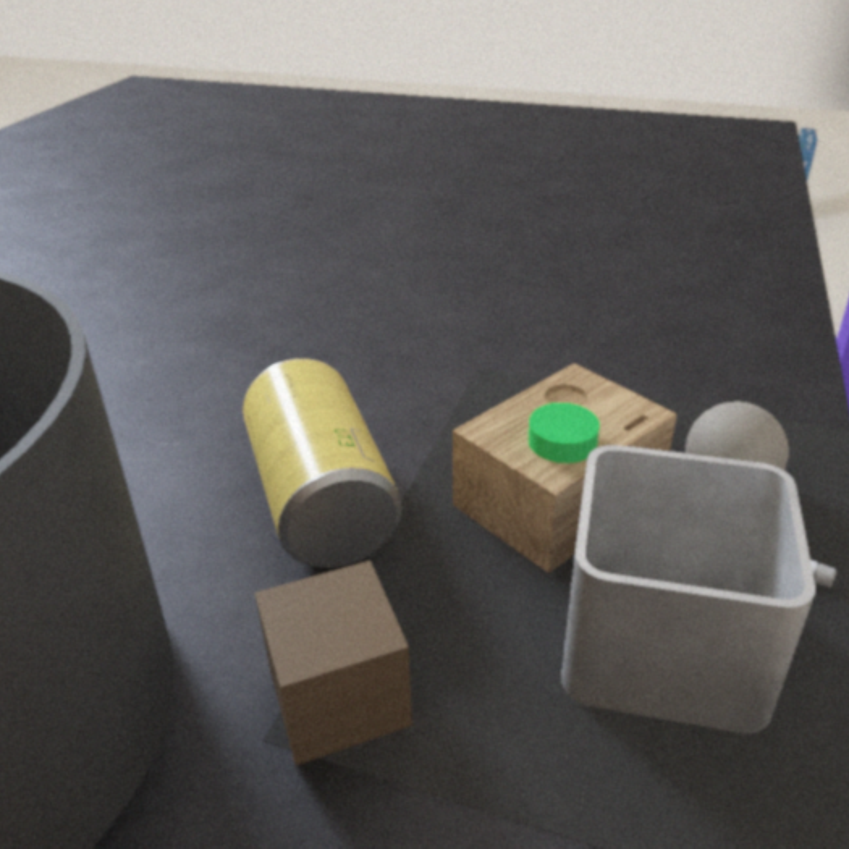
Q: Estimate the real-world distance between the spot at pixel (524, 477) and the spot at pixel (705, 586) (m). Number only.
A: 0.11
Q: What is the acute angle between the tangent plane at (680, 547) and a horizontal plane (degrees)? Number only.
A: 90
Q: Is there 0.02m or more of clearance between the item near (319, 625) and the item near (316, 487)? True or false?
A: true
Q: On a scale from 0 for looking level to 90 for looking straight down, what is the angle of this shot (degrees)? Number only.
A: 36
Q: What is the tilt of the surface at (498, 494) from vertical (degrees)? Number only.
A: 0
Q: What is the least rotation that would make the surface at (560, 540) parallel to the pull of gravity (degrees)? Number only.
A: 0
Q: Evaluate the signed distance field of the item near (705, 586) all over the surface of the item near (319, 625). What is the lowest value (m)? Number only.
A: 0.07
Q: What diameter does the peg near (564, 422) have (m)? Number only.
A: 0.04
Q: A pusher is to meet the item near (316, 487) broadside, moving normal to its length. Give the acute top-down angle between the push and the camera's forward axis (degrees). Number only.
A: 71
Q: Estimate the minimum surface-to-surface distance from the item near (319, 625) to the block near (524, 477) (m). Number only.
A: 0.10
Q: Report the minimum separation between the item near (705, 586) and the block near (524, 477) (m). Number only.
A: 0.01
